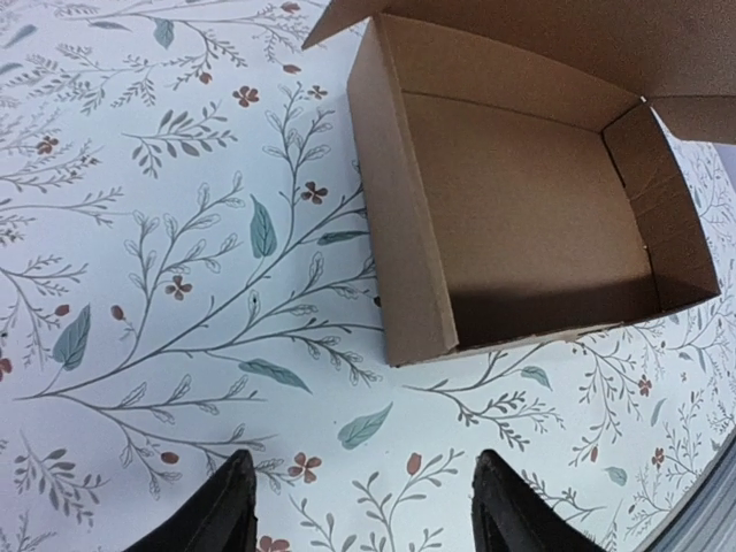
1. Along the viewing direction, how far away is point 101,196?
17.4 centimeters
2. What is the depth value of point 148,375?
15.7 centimeters
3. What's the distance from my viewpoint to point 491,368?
20.7 centimeters
